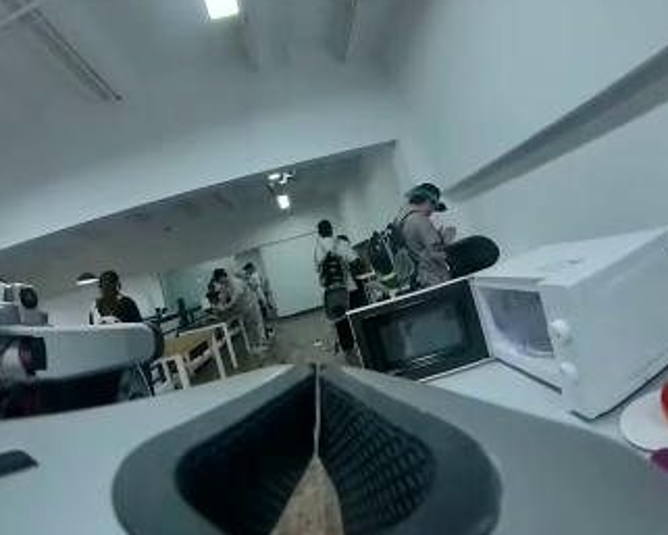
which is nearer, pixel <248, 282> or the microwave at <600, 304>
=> The microwave at <600, 304>
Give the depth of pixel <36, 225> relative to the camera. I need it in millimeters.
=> 2522 millimeters
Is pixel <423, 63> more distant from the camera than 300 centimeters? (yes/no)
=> No
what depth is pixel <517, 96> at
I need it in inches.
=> 58.7 inches
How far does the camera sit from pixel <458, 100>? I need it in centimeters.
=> 202.1 centimeters
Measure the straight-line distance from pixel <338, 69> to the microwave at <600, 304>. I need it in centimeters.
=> 322.0 centimeters
